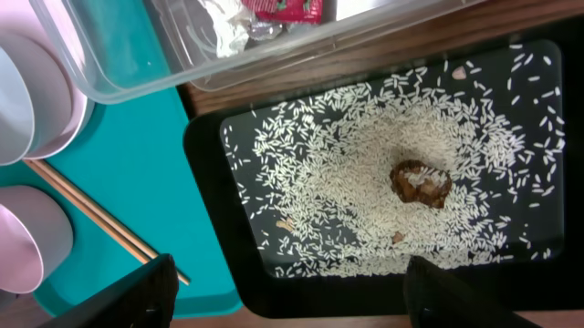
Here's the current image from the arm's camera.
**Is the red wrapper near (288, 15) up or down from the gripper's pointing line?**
up

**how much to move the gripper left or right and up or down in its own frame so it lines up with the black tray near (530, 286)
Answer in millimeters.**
183 right, then 108 down

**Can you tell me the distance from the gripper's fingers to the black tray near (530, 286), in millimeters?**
233

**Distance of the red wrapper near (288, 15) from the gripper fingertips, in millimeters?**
136

